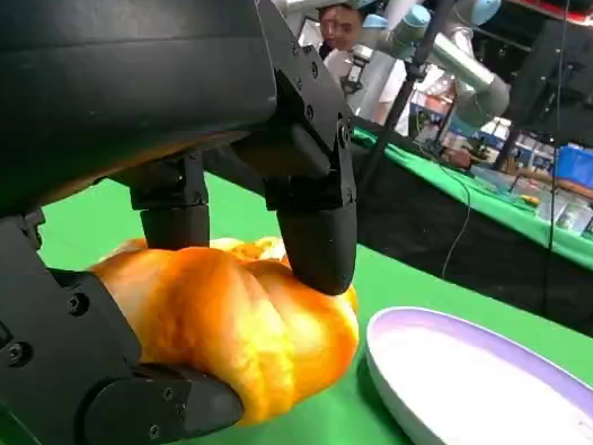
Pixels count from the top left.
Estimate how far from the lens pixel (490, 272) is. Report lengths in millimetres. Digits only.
950
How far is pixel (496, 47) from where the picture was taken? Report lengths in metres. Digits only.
5.237
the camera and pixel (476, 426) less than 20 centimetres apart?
No.
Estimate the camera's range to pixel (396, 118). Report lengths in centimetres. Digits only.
88.3
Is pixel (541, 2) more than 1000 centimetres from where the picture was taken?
No.
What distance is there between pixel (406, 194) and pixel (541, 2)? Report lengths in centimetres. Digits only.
541.6
